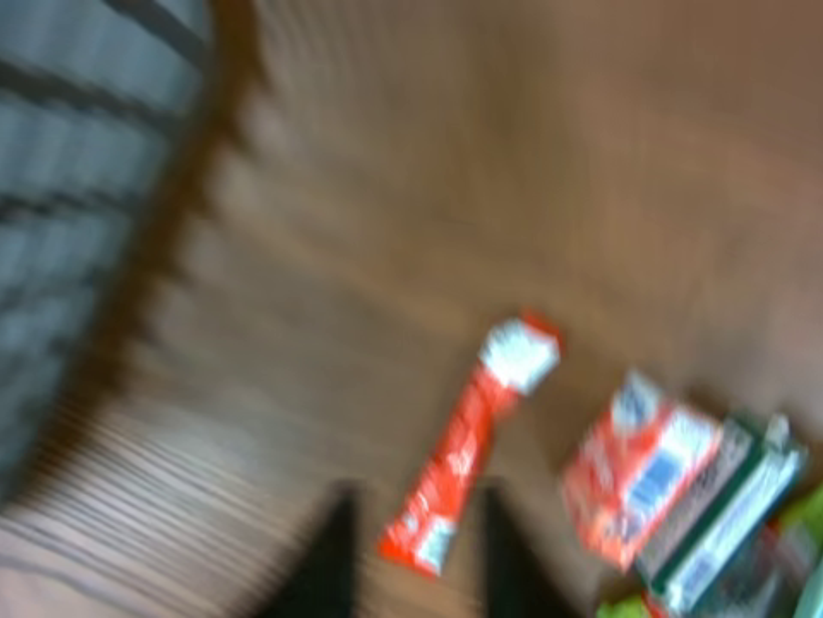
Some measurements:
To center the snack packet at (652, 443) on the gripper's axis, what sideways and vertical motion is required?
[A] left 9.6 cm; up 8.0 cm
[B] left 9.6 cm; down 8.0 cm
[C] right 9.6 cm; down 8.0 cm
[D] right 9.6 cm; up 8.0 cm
[C] right 9.6 cm; down 8.0 cm
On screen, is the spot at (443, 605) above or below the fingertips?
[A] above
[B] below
[B] below
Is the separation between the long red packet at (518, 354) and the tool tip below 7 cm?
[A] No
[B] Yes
[A] No
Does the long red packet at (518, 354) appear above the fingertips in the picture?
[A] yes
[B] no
[A] yes
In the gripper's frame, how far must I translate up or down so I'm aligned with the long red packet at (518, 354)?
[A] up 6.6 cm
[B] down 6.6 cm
[B] down 6.6 cm
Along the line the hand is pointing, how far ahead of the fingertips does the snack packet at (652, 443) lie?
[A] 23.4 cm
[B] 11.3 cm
[B] 11.3 cm
